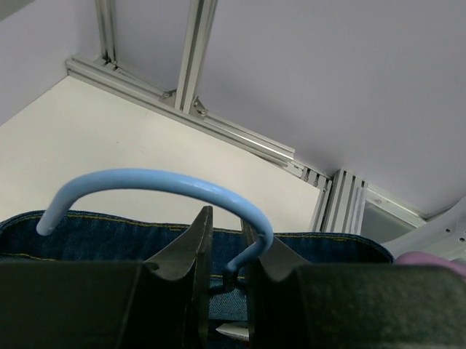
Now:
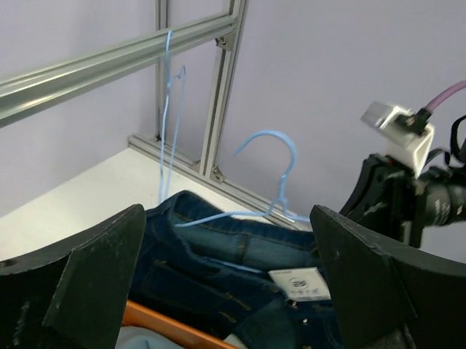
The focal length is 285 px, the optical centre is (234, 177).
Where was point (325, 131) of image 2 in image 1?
[345, 51]
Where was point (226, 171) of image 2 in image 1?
[205, 102]
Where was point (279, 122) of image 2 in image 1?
[283, 37]
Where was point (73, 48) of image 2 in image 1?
out of view
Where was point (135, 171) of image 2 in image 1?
[87, 110]
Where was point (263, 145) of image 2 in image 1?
[257, 69]
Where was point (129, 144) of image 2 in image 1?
[68, 71]
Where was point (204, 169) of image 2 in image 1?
[182, 103]
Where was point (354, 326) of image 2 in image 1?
on the gripper
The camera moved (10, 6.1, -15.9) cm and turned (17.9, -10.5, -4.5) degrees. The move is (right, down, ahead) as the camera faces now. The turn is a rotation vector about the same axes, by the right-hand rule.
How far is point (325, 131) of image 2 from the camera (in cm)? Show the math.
In image 1: (345, 51)
Lens distortion: small
Without the rotation = (345, 51) rotated by (-17.9, 10.5, 4.5) degrees = (405, 152)
Shift in x = 405 - 325 = 80 px
Pixels from centre = 405 - 234 = 171 px
Depth = (focal length * move right - pixels from centre * move ahead) / shift = (285 * 10 - 171 * (-15.9)) / 80 = (2850 - (-2718.9)) / 80 = 5568.9 / 80 = 69.6 cm
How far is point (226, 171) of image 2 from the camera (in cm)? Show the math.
In image 1: (205, 102)
Lens distortion: small
Without the rotation = (205, 102) rotated by (-17.9, 10.5, 4.5) degrees = (260, 193)
Shift in x = 260 - 226 = 34 px
Pixels from centre = 260 - 234 = 26 px
Depth = (focal length * move right - pixels from centre * move ahead) / shift = (285 * 10 - 26 * (-15.9)) / 34 = (2850 - (-413.4)) / 34 = 3263.4 / 34 = 96.0 cm
